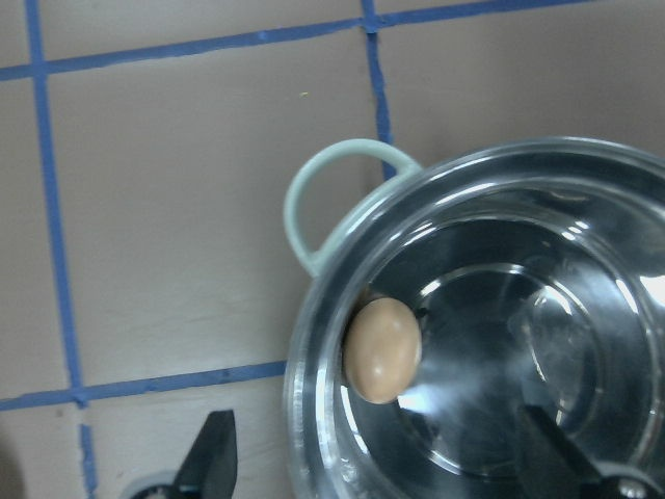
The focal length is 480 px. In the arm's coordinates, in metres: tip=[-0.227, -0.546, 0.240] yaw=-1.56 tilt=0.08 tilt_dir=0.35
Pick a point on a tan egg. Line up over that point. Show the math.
Tan egg: pixel (381, 343)
Spot straight below the gripper: (362, 341)
Offset right in the image ≈ 0.012 m
Offset up in the image ≈ -0.001 m
Image right, in the arm's axes = (cos(yaw), sin(yaw)) = (cos(-1.56), sin(-1.56)) = (0.011, -1.000)
Image up, in the arm's axes = (-sin(yaw), cos(yaw)) = (1.000, 0.011)
Move = offset right · image right + offset up · image up = 0.012 · (0.011, -1.000) + (-0.001) · (1.000, 0.011) = (-0.001, -0.012) m
New position = tip + move = (-0.227, -0.546) + (-0.001, -0.012) = (-0.228, -0.558) m
Length of the move = √((-0.001)² + (-0.012)²) = 0.012 m
Lined up to begin with (within 0.02 m)? 0.012 < 0.02, so yes
